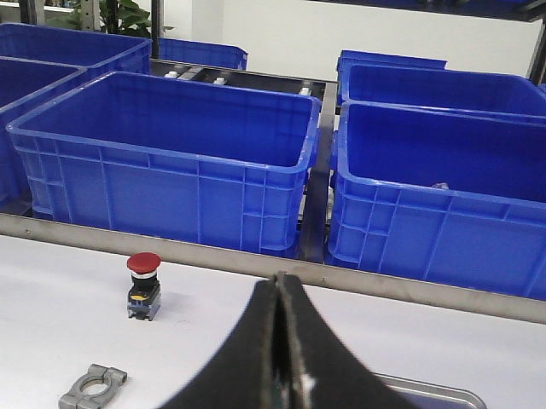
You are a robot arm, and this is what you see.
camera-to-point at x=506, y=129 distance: 30 inches
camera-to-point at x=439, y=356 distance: 20 inches
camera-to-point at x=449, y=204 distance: 21 inches
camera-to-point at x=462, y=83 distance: 40 inches
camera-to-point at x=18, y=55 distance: 46 inches
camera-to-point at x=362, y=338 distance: 21 inches
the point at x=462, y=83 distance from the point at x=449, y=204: 25 inches
